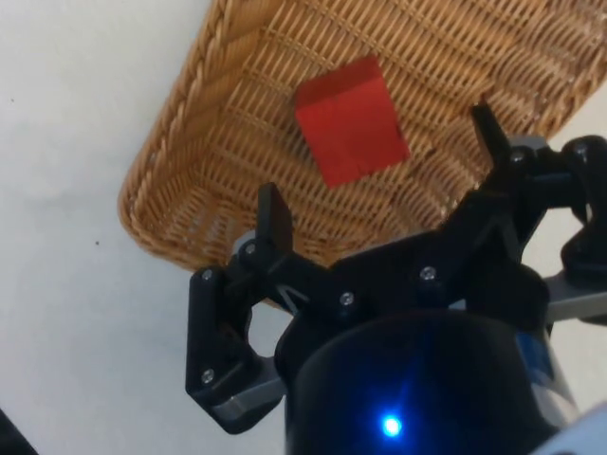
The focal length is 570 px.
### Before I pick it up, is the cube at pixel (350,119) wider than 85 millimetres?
No.

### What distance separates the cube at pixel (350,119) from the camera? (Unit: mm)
302 millimetres.

